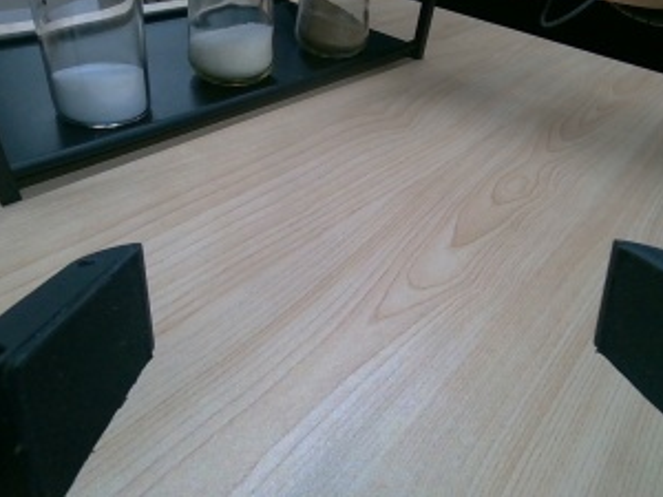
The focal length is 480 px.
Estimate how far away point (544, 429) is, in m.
0.186
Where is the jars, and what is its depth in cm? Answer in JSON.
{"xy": [91, 51], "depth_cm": 28.9}
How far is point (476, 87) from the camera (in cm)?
50.3
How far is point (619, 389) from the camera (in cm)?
20.5
